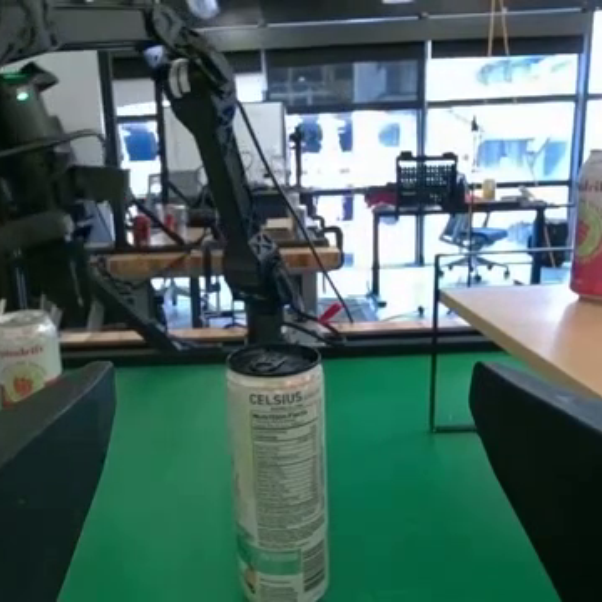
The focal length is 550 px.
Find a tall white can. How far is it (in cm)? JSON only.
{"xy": [275, 370], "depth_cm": 27.5}
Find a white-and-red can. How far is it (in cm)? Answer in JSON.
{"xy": [25, 336], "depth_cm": 50.4}
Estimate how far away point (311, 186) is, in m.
4.26
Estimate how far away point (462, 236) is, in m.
3.99
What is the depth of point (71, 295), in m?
0.47
